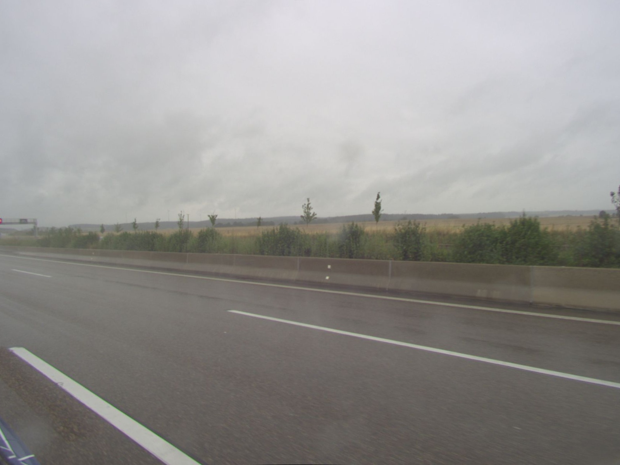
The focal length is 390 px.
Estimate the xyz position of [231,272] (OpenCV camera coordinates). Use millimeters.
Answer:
(-3158, 1567, 15415)

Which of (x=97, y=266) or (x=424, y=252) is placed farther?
(x=97, y=266)

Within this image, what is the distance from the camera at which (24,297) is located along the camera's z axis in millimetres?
9854

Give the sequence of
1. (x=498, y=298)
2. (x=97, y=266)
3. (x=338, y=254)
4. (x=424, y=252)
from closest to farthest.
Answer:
(x=498, y=298) → (x=424, y=252) → (x=338, y=254) → (x=97, y=266)

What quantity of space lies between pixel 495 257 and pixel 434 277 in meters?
1.50

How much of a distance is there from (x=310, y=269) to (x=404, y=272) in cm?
338

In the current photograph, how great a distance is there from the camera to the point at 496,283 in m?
9.12

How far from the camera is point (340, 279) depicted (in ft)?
39.2

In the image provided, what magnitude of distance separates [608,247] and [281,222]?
9.96m

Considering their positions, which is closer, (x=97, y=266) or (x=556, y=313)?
(x=556, y=313)

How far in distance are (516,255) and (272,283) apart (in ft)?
25.2

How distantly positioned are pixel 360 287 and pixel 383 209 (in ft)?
95.1

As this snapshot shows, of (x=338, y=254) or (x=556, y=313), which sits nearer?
(x=556, y=313)

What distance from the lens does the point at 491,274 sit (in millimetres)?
9256

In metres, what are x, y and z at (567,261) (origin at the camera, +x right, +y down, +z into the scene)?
(5.76, 0.63, 8.81)

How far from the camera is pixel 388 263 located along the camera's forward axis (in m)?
11.1

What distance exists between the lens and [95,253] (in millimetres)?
25113

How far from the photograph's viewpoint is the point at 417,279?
34.1ft

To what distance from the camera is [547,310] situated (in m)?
8.39

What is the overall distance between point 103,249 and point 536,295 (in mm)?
24965

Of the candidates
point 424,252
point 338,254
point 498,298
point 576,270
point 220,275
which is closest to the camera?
point 576,270

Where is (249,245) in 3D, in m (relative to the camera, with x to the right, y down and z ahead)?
(-2.48, 0.53, 15.74)

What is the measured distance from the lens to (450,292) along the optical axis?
9652mm
